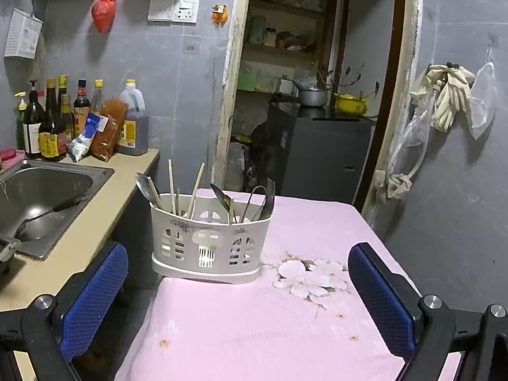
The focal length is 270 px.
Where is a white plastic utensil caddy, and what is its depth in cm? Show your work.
Pixel: (209, 246)
Edges: (153, 238), (264, 240)
Apparent size = √((264 − 153)² + (240 − 238)²) = 111 px
Physical size ≈ 17.5 cm
Depth = focal length × physical size ÷ apparent size = 270 × 17.5 ÷ 111 = 42.6 cm
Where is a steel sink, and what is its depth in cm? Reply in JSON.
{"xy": [35, 194], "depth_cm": 68.6}
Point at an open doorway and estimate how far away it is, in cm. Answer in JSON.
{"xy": [312, 106], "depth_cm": 163.2}
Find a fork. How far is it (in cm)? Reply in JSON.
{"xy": [268, 197], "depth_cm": 41.4}
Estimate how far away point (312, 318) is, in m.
0.364
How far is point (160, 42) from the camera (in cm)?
83.5
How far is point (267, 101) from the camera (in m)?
2.208
